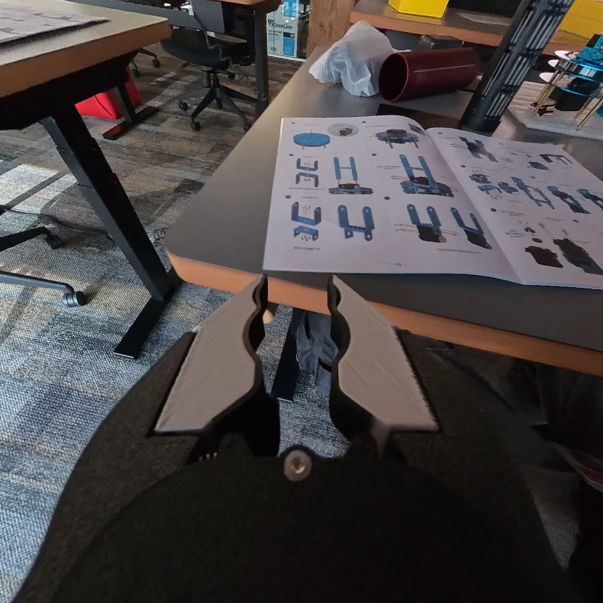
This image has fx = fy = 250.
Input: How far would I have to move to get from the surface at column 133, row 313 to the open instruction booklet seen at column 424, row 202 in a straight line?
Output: 1.125 m
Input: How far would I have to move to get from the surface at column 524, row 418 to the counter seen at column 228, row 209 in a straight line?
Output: 0.431 m
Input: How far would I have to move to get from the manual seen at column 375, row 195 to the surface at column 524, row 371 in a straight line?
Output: 0.307 m
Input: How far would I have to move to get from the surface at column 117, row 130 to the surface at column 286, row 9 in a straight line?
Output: 2.835 m
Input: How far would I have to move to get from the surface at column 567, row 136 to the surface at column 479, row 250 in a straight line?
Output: 0.406 m
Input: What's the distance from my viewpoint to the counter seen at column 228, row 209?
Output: The camera is 0.231 m from the counter seen at column 228, row 209.
